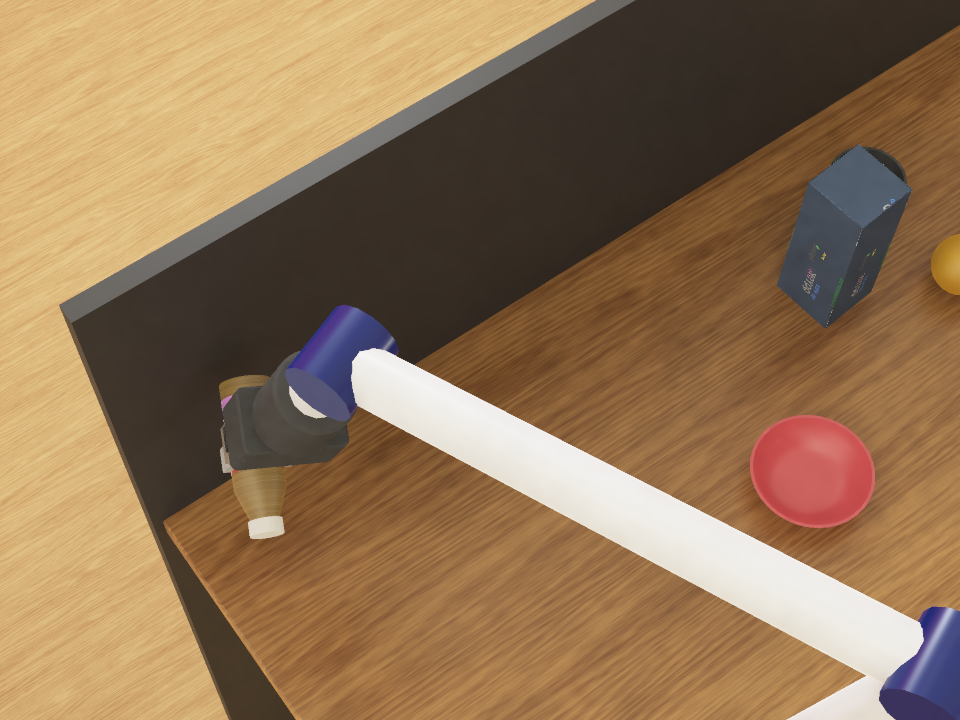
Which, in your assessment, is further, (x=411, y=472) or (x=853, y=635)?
(x=411, y=472)

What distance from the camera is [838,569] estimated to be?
1.618 metres

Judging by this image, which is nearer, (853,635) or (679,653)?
(853,635)

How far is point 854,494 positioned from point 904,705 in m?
0.642

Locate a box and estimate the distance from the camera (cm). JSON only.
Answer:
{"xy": [842, 235], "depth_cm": 161.9}

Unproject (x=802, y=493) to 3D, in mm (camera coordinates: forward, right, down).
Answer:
(1653, 319, 132)

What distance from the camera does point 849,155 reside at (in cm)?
162.6

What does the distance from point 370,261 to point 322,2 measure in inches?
64.45

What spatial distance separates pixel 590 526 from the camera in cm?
111.5

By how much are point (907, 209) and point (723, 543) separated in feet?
2.827

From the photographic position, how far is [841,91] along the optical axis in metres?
1.883

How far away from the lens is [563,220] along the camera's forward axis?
1690mm

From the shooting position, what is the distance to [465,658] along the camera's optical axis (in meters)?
1.571

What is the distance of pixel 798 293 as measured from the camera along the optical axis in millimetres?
1749

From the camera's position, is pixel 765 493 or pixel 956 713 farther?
pixel 765 493

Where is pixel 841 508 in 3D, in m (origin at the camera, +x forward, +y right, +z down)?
(1.639, 0.354, 0.145)

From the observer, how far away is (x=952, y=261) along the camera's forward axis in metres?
1.729

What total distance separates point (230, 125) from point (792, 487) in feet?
5.060
